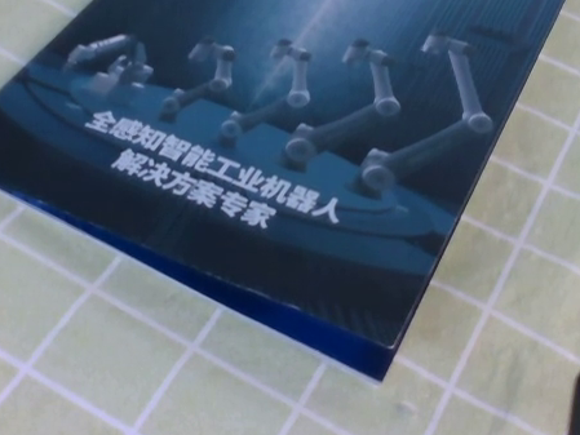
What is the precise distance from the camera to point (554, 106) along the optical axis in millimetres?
398

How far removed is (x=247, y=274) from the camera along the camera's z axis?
1.027 feet

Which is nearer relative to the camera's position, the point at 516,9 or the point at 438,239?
the point at 438,239

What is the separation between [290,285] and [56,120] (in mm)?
131

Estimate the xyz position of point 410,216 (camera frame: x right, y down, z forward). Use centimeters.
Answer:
(5.2, -0.1, 33.8)

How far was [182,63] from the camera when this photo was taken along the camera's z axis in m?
0.374

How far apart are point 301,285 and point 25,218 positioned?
11.9cm

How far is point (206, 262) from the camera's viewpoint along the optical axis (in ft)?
1.032

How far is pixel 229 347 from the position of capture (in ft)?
1.015

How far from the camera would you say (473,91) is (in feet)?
1.246

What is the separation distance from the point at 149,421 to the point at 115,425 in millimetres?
12

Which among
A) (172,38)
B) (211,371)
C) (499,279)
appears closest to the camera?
(211,371)

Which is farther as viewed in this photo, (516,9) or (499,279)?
(516,9)

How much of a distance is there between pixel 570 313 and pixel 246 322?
0.456 feet

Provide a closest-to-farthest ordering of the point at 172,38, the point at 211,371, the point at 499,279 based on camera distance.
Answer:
the point at 211,371 < the point at 499,279 < the point at 172,38

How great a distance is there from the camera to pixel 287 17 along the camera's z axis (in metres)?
0.396

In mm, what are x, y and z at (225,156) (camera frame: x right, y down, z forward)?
(-28, -27, 344)

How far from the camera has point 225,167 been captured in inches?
13.43

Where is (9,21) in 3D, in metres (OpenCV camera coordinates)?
(-0.136, -0.096, 0.389)

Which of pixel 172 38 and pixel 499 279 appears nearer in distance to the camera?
pixel 499 279

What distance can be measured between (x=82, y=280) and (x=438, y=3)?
233 mm

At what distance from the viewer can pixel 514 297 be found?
0.335m

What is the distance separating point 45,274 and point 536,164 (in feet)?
0.753
